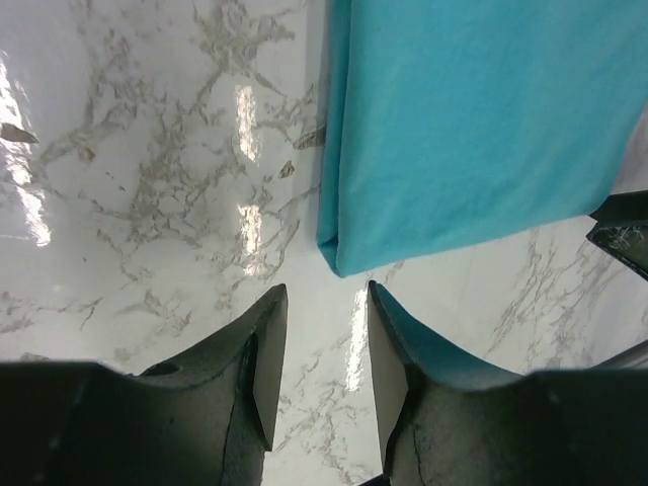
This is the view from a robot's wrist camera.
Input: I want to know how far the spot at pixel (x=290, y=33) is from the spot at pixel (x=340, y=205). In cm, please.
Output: approx. 6.8 cm
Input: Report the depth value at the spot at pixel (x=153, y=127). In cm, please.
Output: approx. 13.8 cm
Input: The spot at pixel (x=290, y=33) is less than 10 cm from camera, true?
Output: no
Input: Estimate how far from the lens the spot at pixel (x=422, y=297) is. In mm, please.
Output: approx. 254 mm
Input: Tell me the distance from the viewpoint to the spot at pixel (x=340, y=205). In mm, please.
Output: approx. 170 mm
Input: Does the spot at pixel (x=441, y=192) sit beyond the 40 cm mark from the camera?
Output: no
